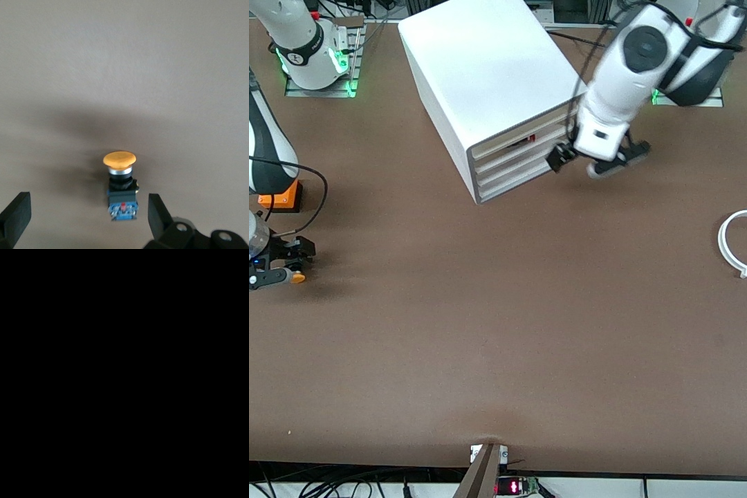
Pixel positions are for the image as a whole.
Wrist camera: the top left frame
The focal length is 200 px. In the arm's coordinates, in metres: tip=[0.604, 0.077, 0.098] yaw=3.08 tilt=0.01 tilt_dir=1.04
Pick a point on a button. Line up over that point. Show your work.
Button: pixel (119, 183)
Spot straight below the gripper: (95, 161)
Error right in the picture ≈ 0.029 m
Error up in the picture ≈ -0.019 m
Picture right, in the arm's axes = (cos(yaw), sin(yaw)) = (cos(3.08), sin(3.08)) = (-0.998, 0.062)
Picture up, in the arm's axes = (-sin(yaw), cos(yaw)) = (-0.062, -0.998)
Move = error right × picture right + error up × picture up = 0.029 × (-0.998, 0.062) + (-0.019) × (-0.062, -0.998) = (-0.028, 0.021) m
Goal = tip + move = (0.604, 0.077) + (-0.028, 0.021) = (0.576, 0.098) m
Length of the move = √((-0.028)² + 0.021²) = 0.035 m
Lined up to begin with (within 0.02 m)? 0.035 ≥ 0.02, so no
